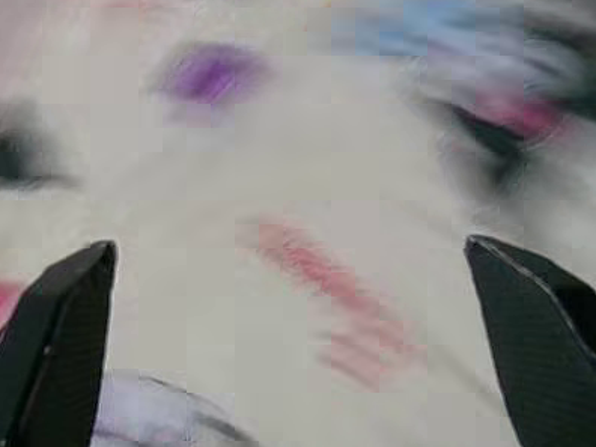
Is point [333, 72] out past 10 in from the camera? Return JSON.
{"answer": true}
does point [396, 295] sit closer to the lens than point [206, 82] does
Return JSON.
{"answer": true}
How far back from the lens is point [340, 151]? Give it in inches. Return JSON.
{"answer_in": 15.4}
how far away is point [374, 194] from the camera in this shot
Give it in inches. Return JSON.
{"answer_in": 14.5}
I want to know how far point [553, 288] is from the camera. Give it in inches. Return JSON.
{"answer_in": 3.7}
please estimate depth for point [36, 309]
Give it in inches. Return JSON.
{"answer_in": 3.3}
From point [333, 72], how far is point [340, 151]? Give it in inches. Return JSON.
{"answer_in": 2.9}
